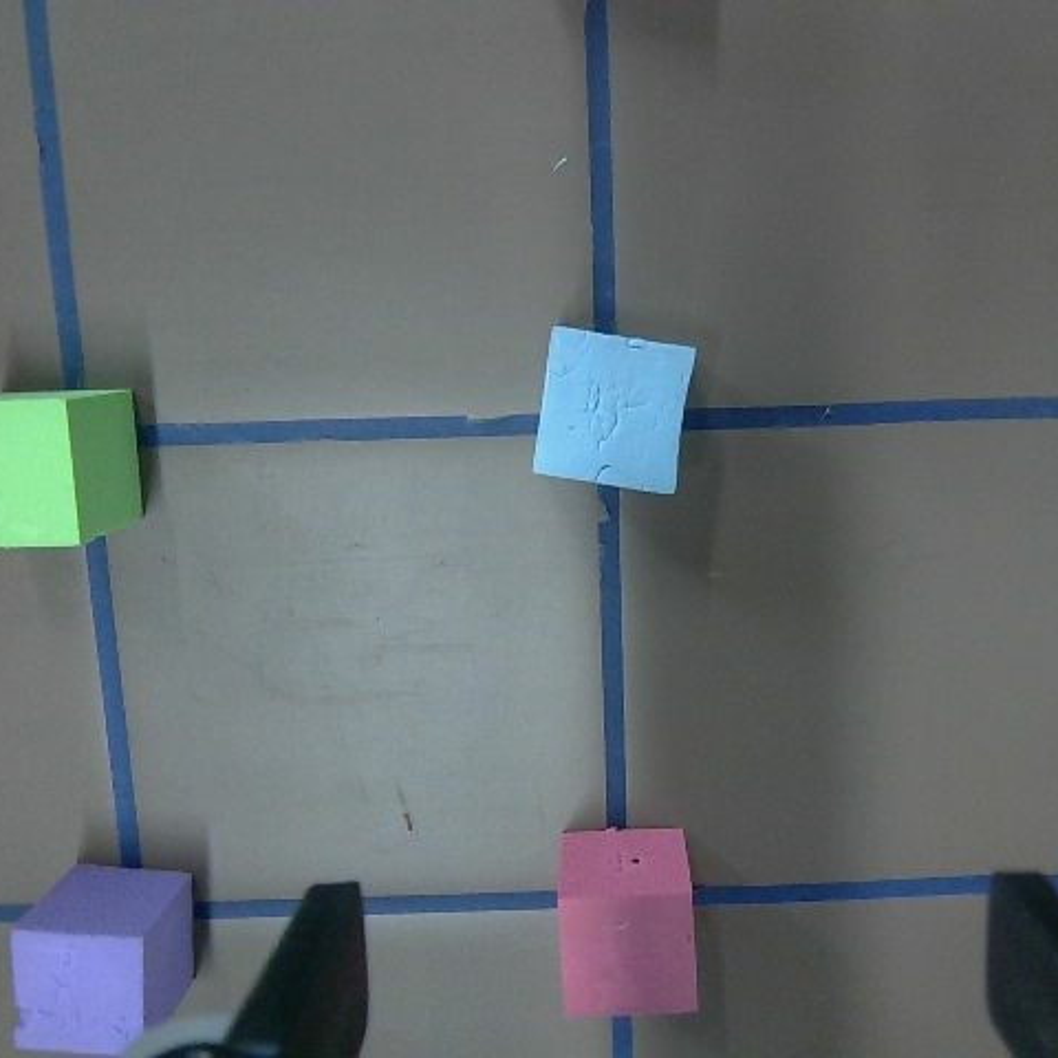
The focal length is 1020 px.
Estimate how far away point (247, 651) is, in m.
0.490
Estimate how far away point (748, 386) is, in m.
0.468
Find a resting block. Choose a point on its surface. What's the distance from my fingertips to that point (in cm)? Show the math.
Where the fingertips would meet: at (669, 899), depth ~ 16.0 cm
Resting block: at (102, 953), depth ~ 46.1 cm
Ahead = object depth - fingertip depth = 46.1 - 16.0 = 30.1 cm
Right of the fingertips ~ -23.3 cm
Down from the fingertips ~ 13.2 cm
Straight-line distance = sqrt(ahead**2 + right**2 + down**2) = sqrt(30.1**2 + (-23.3)**2 + 13.2**2) = 40.3 cm
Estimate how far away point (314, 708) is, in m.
0.495
